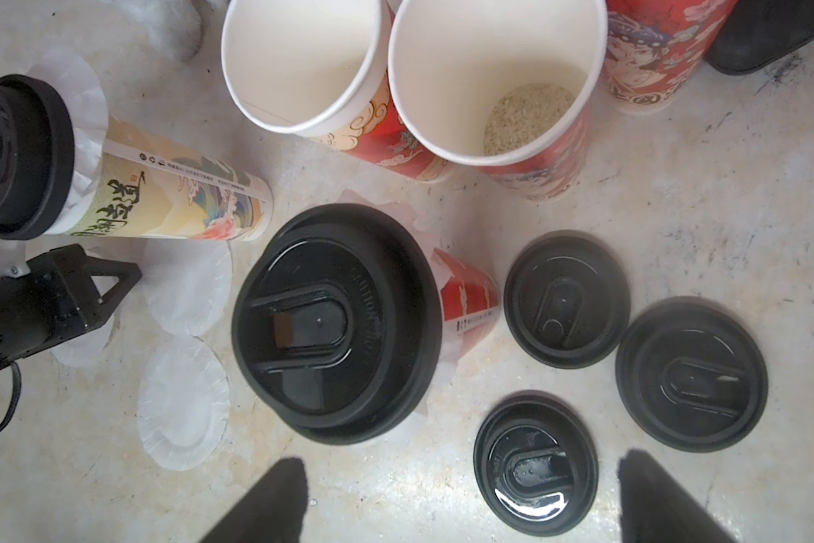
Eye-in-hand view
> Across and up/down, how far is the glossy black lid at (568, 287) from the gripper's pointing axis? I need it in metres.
0.076 metres right, 0.066 metres down.
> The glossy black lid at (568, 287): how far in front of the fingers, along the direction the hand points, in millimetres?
193 millimetres.
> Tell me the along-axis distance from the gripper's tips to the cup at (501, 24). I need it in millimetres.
170 millimetres.
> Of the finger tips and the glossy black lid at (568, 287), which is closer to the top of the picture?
The glossy black lid at (568, 287).
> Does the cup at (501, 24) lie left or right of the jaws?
Right.
